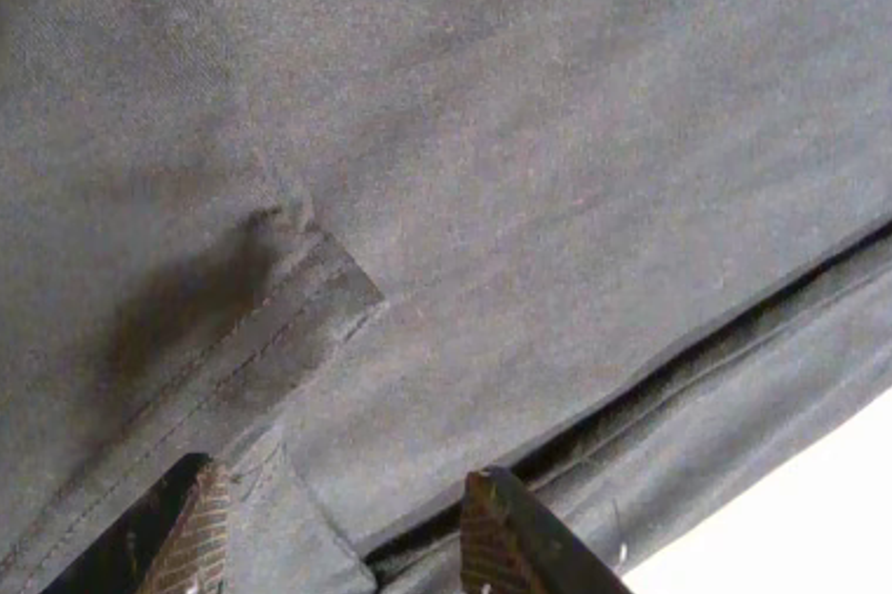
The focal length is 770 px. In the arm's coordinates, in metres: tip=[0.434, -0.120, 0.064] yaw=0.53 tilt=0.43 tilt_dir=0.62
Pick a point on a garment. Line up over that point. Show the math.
Garment: pixel (585, 55)
Going straight down, the gripper lands at: (199, 260)
Offset right in the picture ~ 0.092 m
Offset up in the picture ~ 0.034 m
Picture right, in the arm's axes = (cos(yaw), sin(yaw)) = (cos(0.53), sin(0.53)) = (0.863, 0.506)
Picture up, in the arm's axes = (-sin(yaw), cos(yaw)) = (-0.506, 0.863)
Move = offset right * picture right + offset up * picture up = 0.092 * (0.863, 0.506) + 0.034 * (-0.506, 0.863) = (0.062, 0.076) m
Target = tip + move = (0.434, -0.120) + (0.062, 0.076) = (0.496, -0.044) m
Distance to move = sqrt(0.062**2 + 0.076**2) = 0.098 m
Lined up before moving (within 0.02 m)? 0.098 >= 0.02, so no
